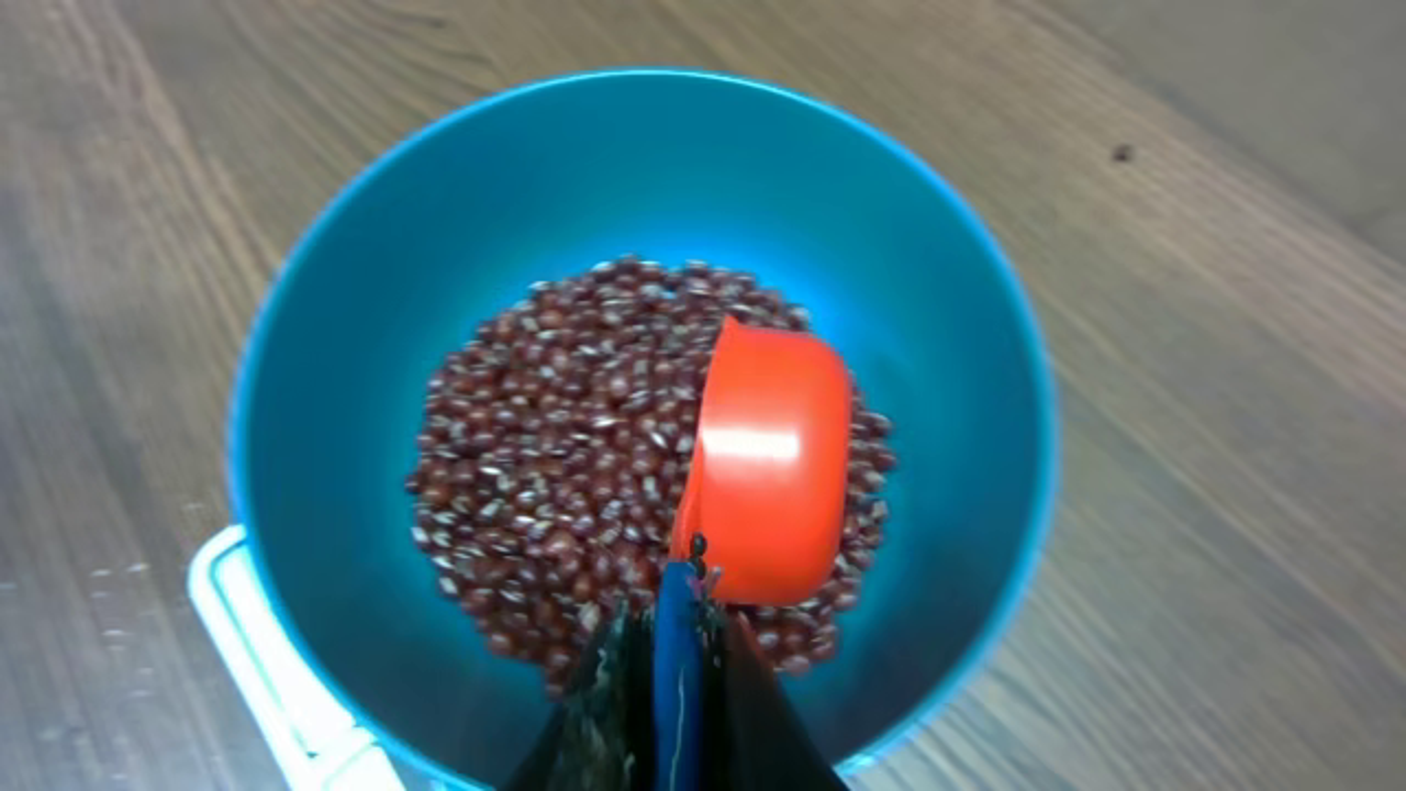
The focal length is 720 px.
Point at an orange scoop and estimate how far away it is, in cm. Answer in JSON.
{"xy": [763, 493], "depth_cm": 13.8}
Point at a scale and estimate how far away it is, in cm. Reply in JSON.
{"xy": [330, 756], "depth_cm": 19.2}
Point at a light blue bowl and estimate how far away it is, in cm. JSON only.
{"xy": [666, 163], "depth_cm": 20.3}
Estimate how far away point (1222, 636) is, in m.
0.230
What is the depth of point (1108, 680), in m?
0.223
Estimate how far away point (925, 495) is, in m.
0.181
